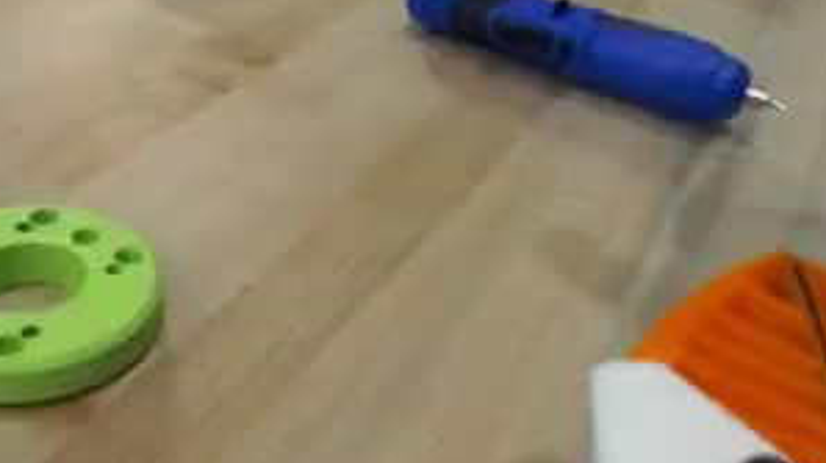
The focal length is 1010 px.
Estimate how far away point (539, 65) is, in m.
0.594
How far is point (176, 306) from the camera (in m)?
0.386
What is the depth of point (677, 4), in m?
0.730
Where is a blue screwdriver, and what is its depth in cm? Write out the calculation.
Location: (638, 62)
Edge pixels: (582, 86), (606, 15)
Span in the image = √((606 - 582)² + (86 - 15)²) = 75 px
True span ≈ 4.2 cm
Depth = focal length × true span / span in the image = 1010 × 4.2 / 75 = 56.6 cm
